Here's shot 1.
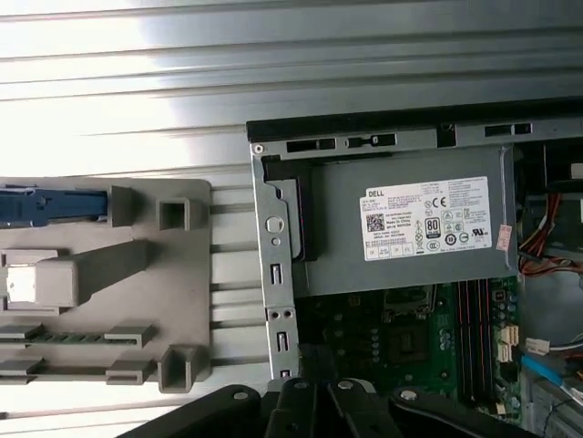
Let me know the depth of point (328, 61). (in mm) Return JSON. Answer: {"result_mm": 360}
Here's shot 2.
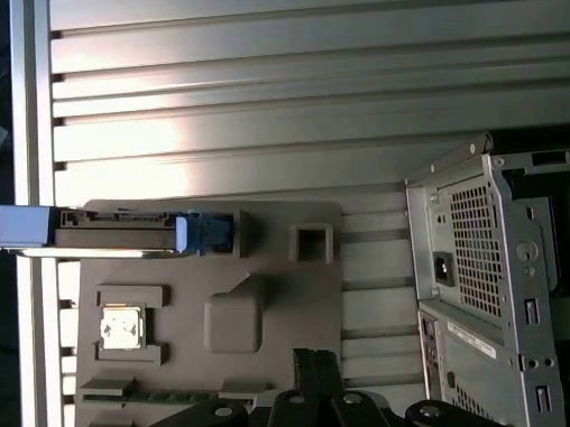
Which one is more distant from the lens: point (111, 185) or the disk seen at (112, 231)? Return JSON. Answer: {"result": "point (111, 185)"}
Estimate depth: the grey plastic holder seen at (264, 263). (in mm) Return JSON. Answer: {"result_mm": 368}
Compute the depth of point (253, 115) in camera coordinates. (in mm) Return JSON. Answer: {"result_mm": 380}
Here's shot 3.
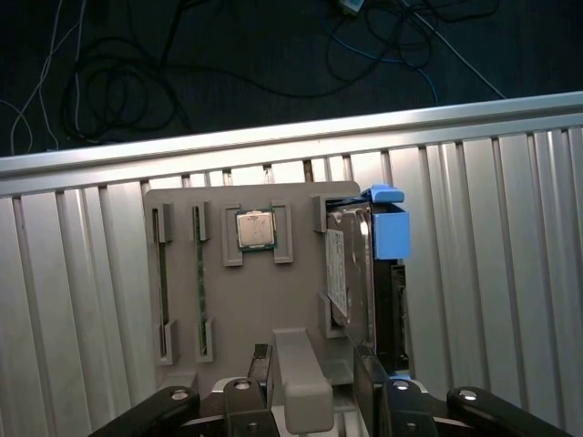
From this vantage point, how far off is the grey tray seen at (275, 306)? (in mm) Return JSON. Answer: {"result_mm": 349}
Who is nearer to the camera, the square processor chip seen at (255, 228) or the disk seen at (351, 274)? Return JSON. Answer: {"result": "disk"}
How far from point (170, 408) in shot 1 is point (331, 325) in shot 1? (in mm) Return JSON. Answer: {"result_mm": 192}
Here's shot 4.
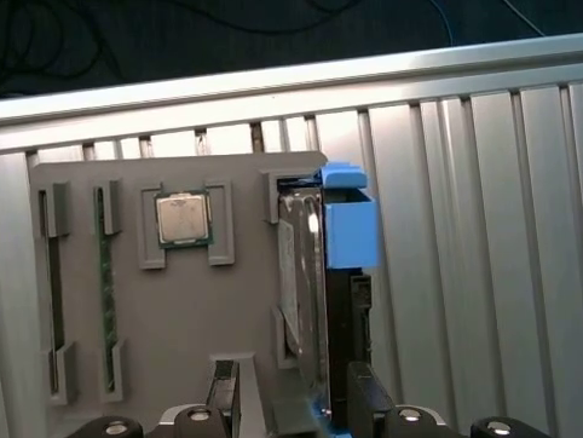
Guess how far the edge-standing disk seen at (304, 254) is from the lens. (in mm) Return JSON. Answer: {"result_mm": 216}
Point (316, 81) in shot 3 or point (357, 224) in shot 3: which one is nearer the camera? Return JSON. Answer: {"result": "point (357, 224) in shot 3"}
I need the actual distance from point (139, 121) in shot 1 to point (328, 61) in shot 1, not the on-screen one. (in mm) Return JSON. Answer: {"result_mm": 199}
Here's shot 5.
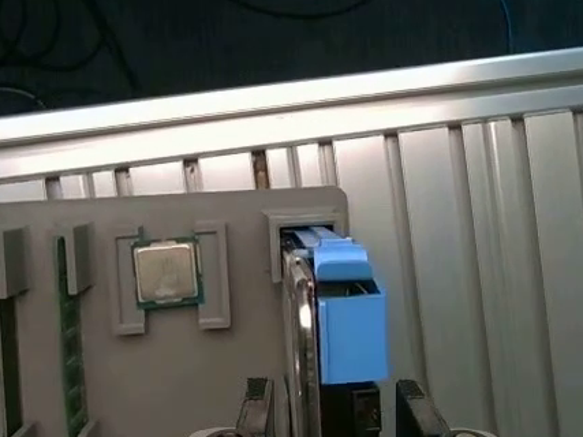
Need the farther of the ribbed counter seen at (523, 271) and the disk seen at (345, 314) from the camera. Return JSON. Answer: {"result": "ribbed counter"}
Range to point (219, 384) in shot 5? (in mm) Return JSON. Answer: {"result_mm": 314}
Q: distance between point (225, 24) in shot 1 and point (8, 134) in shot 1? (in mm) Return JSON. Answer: {"result_mm": 243}
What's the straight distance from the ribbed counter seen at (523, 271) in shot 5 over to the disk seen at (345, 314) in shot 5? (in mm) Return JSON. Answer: {"result_mm": 211}
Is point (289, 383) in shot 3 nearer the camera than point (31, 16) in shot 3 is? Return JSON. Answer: {"result": true}
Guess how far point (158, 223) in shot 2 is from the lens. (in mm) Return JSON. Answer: {"result_mm": 223}
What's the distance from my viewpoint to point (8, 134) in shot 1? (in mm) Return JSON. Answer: {"result_mm": 356}
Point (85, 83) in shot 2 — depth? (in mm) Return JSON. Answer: {"result_mm": 388}
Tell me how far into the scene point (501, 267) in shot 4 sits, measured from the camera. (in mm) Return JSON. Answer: {"result_mm": 373}
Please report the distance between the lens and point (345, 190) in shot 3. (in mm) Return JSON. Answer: {"result_mm": 352}
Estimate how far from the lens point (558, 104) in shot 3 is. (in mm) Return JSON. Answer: {"result_mm": 377}
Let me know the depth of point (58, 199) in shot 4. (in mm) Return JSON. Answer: {"result_mm": 306}
